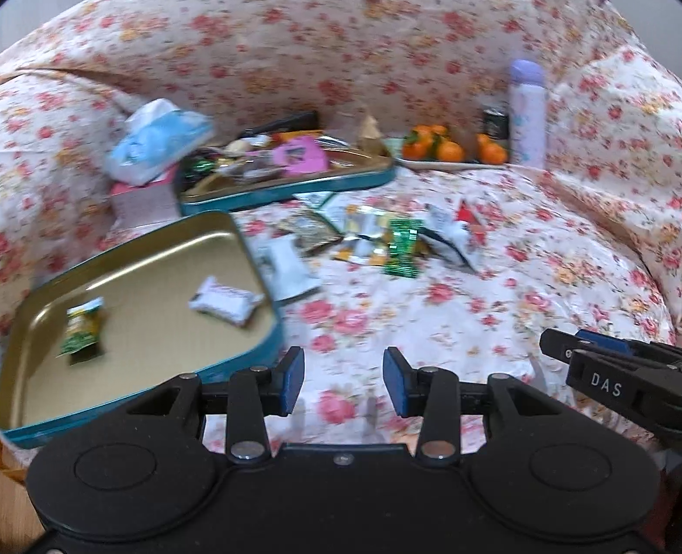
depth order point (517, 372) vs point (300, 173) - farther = point (300, 173)
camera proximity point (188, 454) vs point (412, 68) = point (188, 454)
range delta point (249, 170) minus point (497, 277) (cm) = 8.5
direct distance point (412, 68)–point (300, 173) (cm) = 26.8
